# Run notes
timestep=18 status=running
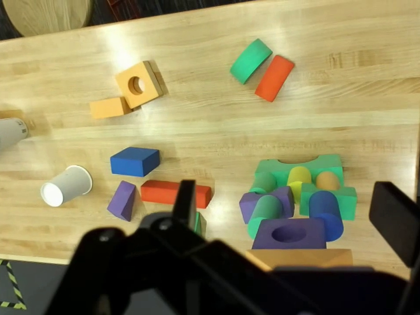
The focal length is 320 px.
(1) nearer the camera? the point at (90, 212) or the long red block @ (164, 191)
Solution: long red block @ (164, 191)
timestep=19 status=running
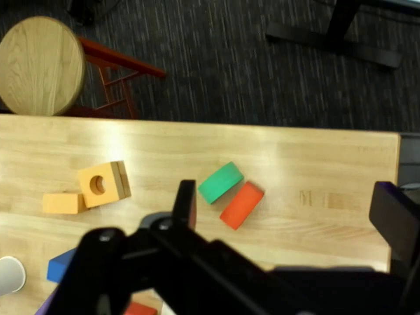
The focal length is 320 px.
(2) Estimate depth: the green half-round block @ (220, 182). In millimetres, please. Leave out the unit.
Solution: 543
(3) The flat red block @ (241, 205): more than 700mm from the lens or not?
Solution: no
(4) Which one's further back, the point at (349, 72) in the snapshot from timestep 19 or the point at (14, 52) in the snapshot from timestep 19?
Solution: point at (349, 72) in the snapshot from timestep 19
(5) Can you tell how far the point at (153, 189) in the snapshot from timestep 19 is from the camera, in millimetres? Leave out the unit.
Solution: 620
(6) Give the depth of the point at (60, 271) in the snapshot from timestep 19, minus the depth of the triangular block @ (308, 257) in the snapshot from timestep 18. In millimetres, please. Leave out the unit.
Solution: 297
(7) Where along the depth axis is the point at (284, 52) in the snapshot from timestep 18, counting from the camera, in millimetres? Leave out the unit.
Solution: 577
